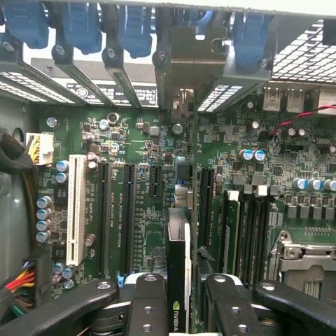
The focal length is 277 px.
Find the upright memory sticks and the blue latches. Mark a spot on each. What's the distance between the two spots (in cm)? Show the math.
Upright memory sticks: pixel (232, 232), depth: about 21.3 cm
Blue latches: pixel (133, 27), depth: about 9.5 cm
Gap across the image: about 11.5 cm
Depth gap = 21.3 - 9.5 = 11.8 cm
Total distance = sqrt(gap across the image^2 + depth gap^2) = sqrt(11.5^2 + 11.8^2) = 16.5 cm
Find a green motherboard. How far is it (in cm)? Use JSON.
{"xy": [154, 160], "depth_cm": 22.2}
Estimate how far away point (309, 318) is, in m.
0.084
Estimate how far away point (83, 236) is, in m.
0.219
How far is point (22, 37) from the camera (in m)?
0.101
